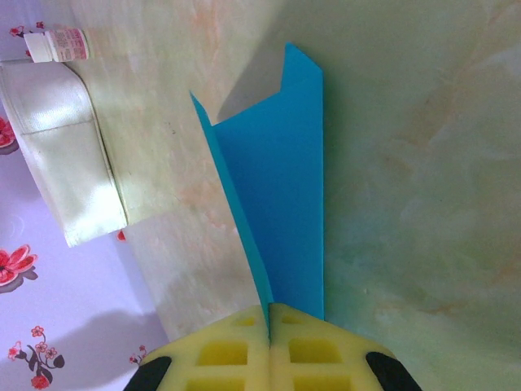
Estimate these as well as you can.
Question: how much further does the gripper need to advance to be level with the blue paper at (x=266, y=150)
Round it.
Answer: Still 3cm.

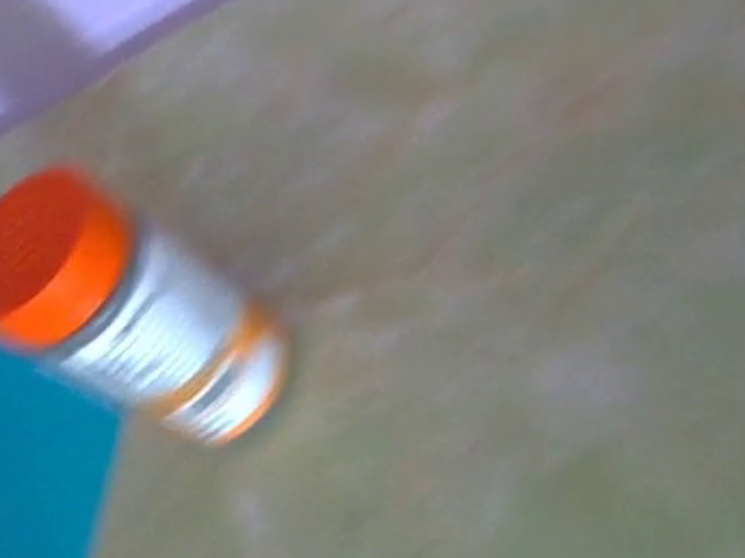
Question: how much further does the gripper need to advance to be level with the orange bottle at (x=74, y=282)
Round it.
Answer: Still 13cm.

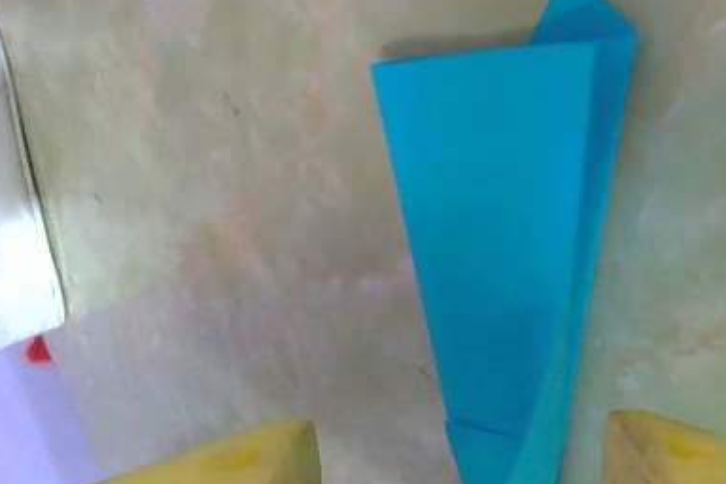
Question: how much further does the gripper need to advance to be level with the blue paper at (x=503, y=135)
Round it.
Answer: Still 8cm.

